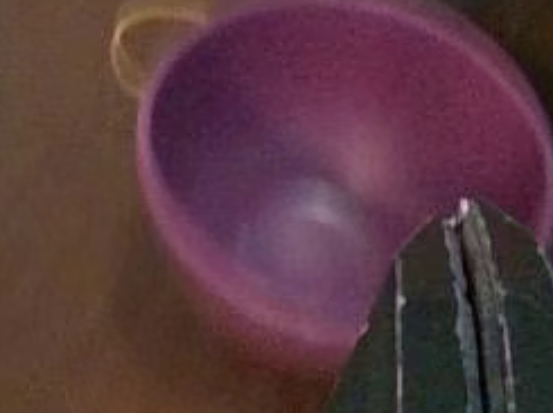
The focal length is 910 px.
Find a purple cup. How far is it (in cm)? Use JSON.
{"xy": [317, 125], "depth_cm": 26.2}
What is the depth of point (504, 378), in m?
0.07
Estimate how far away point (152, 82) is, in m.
0.23
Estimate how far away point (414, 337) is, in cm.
8.0
